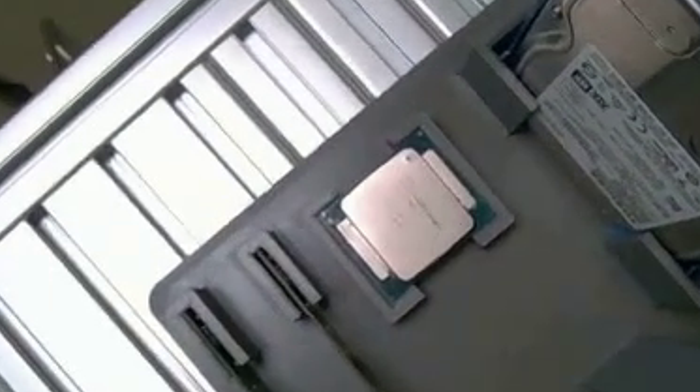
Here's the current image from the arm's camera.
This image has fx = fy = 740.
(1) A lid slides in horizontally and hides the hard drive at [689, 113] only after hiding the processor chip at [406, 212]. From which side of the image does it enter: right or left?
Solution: Left.
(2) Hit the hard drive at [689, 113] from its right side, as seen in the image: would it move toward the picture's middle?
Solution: Yes.
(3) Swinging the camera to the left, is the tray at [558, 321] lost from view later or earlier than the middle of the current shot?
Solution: Earlier.
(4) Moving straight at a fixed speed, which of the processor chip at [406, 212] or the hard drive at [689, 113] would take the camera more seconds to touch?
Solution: The processor chip.
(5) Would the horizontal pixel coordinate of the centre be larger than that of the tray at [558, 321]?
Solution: No.
